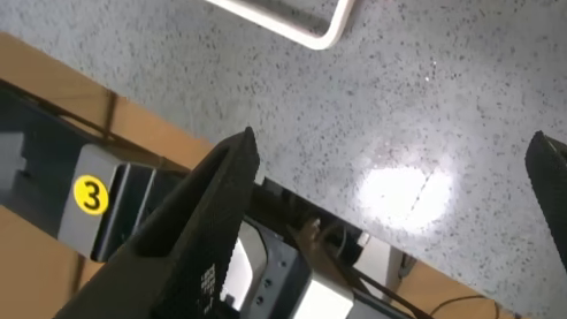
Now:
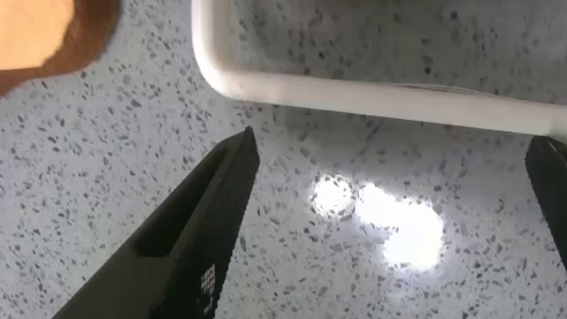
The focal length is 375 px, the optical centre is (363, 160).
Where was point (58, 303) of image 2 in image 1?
out of view
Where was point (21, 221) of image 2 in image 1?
out of view
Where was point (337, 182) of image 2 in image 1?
out of view
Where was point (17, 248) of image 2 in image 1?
out of view
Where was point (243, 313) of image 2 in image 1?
[196, 4]
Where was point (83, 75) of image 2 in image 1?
out of view
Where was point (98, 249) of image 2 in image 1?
out of view
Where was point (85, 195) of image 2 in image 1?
out of view
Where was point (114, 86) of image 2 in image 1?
out of view
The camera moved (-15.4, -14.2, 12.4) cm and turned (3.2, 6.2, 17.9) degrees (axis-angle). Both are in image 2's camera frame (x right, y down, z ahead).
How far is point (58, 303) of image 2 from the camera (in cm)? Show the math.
In image 1: out of view, so can't triangulate
Estimated depth ≈ 19.9 cm
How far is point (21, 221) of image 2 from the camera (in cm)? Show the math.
In image 1: out of view, so can't triangulate
Estimated depth ≈ 18.8 cm
